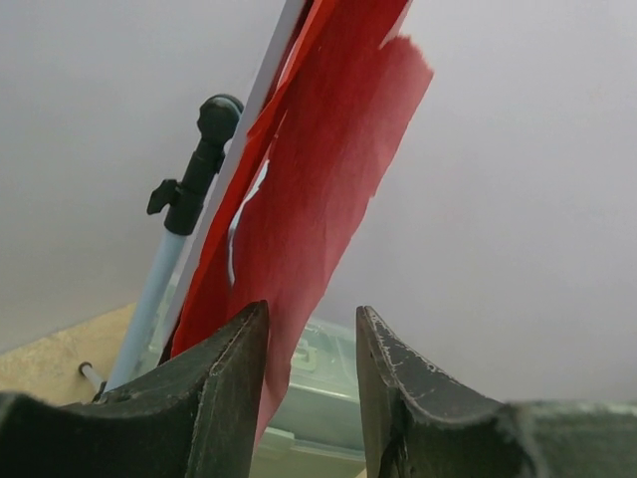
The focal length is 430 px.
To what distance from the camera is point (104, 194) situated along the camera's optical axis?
2.260 ft

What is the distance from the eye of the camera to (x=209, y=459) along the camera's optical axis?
7.6cm

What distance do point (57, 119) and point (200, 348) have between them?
57.6cm

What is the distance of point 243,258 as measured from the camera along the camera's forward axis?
0.154 metres

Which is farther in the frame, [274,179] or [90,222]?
[90,222]

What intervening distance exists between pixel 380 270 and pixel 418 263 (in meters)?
0.073

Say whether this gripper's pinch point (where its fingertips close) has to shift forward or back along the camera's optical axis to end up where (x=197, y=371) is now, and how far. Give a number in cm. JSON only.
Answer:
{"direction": "back", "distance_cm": 6.3}

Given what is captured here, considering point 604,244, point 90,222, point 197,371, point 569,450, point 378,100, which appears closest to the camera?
point 569,450

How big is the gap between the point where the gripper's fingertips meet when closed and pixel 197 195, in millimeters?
219

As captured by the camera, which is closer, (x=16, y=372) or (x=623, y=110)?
(x=623, y=110)

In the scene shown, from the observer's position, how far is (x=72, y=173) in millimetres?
618

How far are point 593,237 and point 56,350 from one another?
0.893 m

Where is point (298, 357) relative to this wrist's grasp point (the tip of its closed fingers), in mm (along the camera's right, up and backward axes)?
(-29, -156, -510)

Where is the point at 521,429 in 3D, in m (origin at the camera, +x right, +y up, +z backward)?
(0.015, -0.014, -0.031)

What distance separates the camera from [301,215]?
0.141 metres

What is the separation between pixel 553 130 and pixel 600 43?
0.432 feet

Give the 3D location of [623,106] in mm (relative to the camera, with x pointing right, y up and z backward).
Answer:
(442, 193, -602)

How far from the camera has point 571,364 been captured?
0.693 m

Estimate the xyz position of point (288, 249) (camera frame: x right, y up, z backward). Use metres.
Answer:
(-0.010, -0.003, -0.144)

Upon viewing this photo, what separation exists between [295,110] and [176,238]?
0.827 ft

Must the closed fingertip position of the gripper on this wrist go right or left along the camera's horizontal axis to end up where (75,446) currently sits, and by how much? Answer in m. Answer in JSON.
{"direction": "left", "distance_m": 0.021}

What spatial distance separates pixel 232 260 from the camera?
0.156 m

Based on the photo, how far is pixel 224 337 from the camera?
108mm

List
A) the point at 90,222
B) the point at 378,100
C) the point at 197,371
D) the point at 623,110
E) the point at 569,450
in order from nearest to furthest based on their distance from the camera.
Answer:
the point at 569,450, the point at 197,371, the point at 378,100, the point at 623,110, the point at 90,222

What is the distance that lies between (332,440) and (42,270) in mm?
517

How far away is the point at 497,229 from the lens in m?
0.706

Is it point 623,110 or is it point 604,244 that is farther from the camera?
point 604,244
